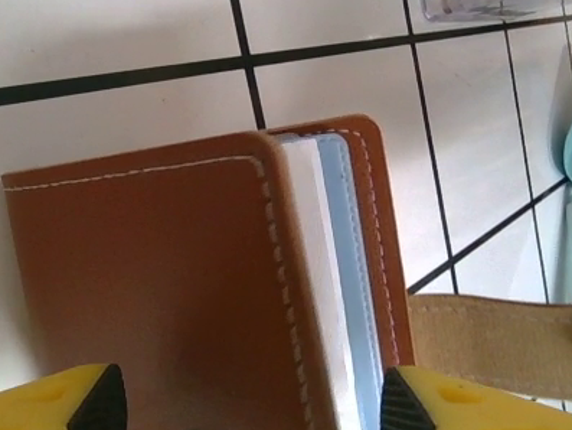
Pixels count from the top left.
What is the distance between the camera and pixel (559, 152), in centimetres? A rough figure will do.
37

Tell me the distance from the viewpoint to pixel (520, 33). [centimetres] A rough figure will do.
33

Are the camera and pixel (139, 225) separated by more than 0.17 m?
no

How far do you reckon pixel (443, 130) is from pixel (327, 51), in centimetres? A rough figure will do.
8

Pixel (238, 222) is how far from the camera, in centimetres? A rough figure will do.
9

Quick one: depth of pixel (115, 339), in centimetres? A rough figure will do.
11

